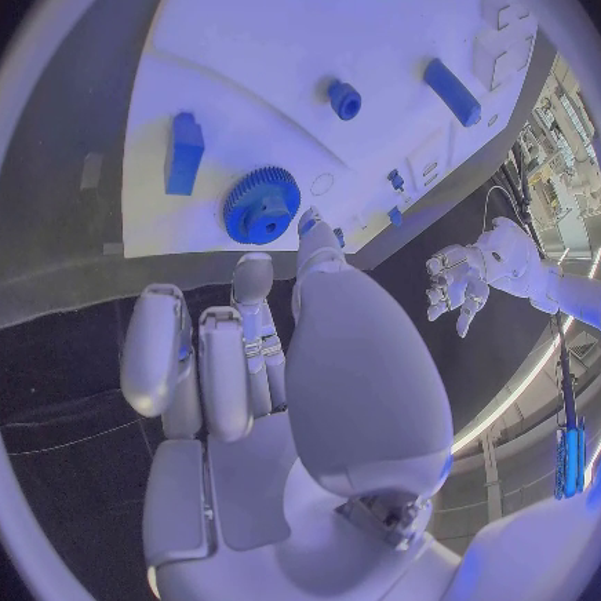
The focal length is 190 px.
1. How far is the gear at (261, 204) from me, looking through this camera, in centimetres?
Approx. 11.6 centimetres
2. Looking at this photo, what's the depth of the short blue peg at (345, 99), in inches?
Approx. 2.5 inches
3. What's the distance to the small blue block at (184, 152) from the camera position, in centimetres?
Approx. 5.3 centimetres
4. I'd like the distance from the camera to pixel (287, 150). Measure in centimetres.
Approx. 10.6 centimetres
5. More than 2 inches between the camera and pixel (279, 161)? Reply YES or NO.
YES
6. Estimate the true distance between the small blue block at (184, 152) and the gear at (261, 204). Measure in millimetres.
Approx. 66 millimetres
